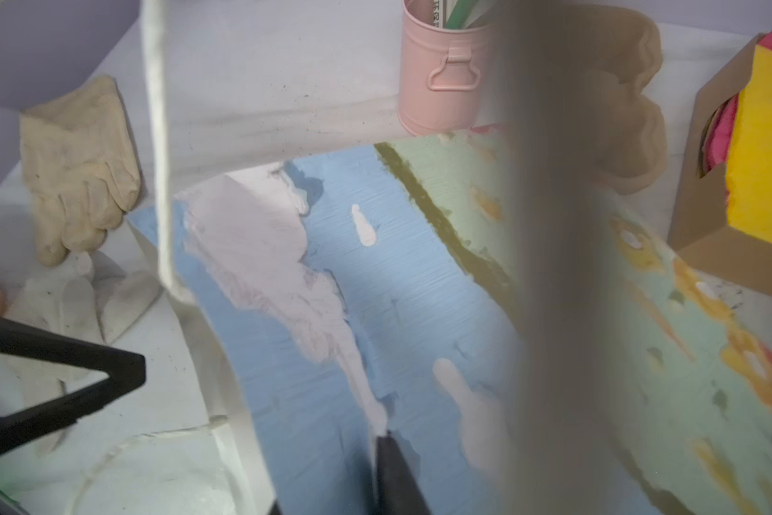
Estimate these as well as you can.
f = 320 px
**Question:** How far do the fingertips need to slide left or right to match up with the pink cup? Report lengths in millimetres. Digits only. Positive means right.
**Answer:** +86

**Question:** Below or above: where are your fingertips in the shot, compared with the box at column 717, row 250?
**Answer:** below

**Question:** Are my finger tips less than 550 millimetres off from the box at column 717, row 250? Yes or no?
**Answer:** yes

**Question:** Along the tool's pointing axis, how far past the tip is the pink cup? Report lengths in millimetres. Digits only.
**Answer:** 256

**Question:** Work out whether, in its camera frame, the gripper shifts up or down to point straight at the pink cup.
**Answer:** up

